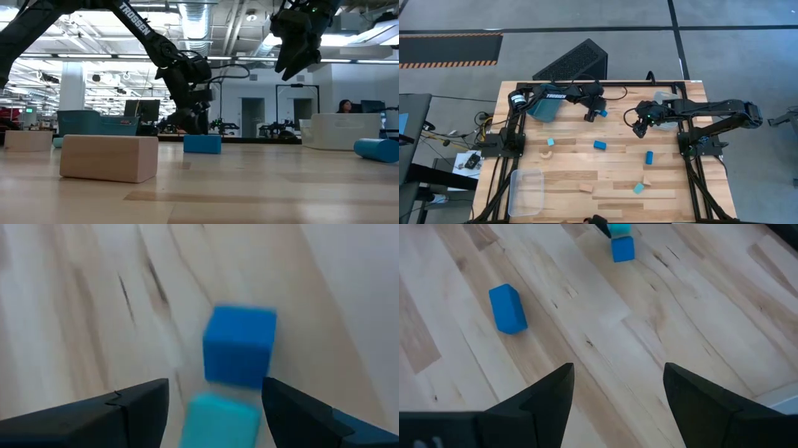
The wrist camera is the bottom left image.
(1) Determine the displacement, expressed in the gripper frame, that brings the fingertips to the dark blue cube seen at (239, 345).
(1) right 0.4 in, then up 0.8 in, then forward 0.1 in
(2) right 0.4 in, then down 0.8 in, then forward 0.1 in
Solution: (1)
